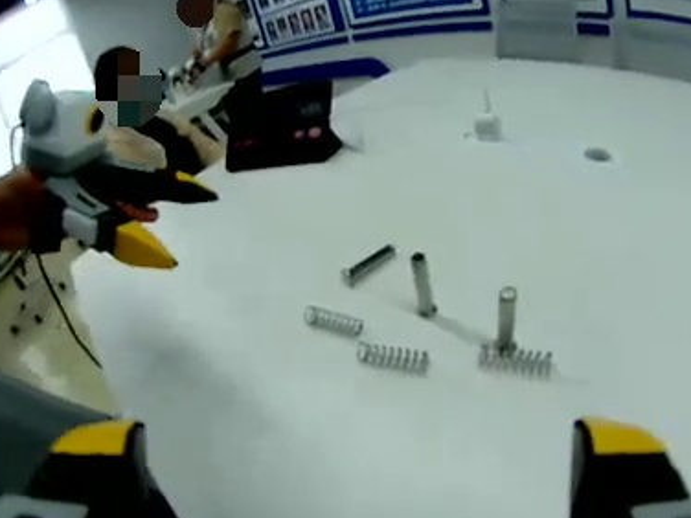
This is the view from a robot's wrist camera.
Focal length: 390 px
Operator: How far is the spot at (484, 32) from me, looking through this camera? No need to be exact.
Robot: Approx. 194 centimeters
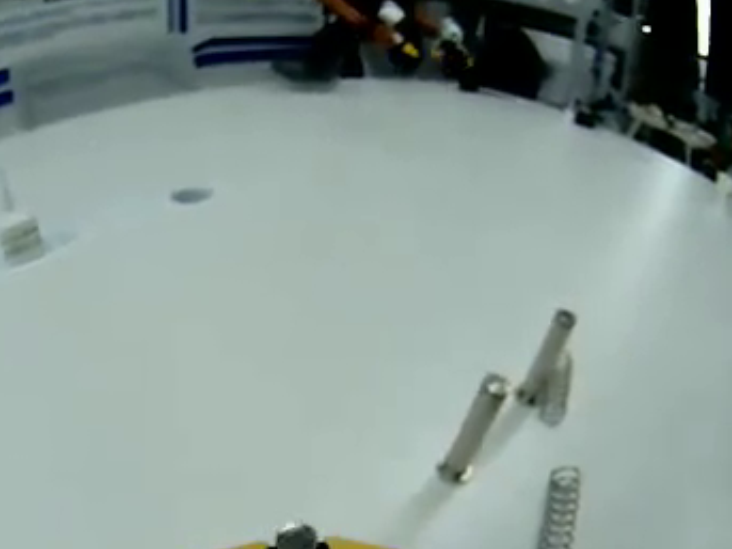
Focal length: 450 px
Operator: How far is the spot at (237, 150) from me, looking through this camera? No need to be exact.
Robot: Approx. 55 centimeters
